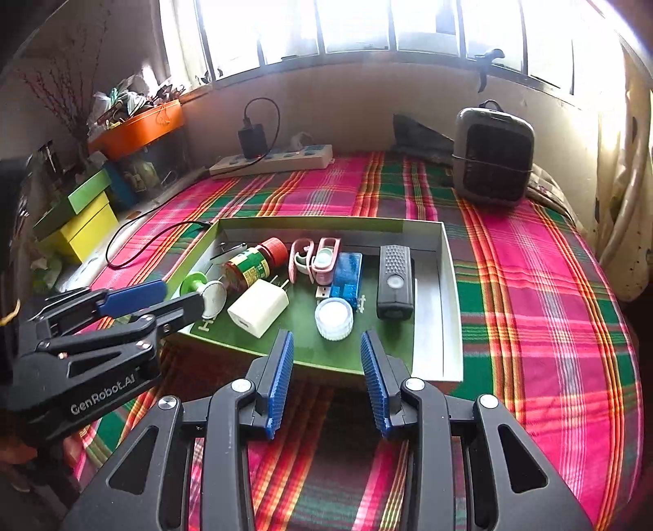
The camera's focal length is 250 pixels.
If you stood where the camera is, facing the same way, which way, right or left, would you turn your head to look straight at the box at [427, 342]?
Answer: right
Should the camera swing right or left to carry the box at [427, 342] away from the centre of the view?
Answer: left
